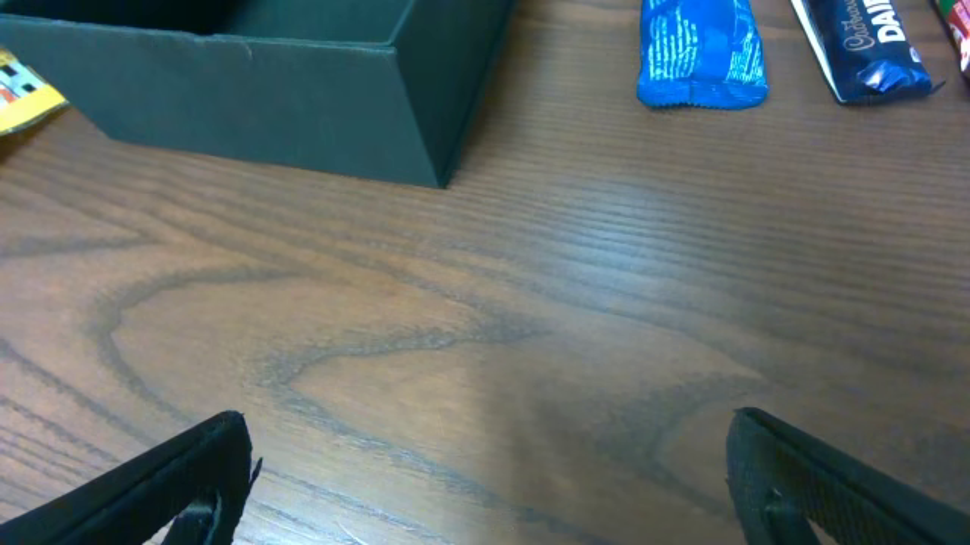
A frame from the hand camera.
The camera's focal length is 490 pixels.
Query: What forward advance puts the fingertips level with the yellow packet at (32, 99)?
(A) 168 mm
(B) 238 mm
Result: B
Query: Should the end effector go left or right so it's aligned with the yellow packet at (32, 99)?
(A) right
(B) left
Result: B
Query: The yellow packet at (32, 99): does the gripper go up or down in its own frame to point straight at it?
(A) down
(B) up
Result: B
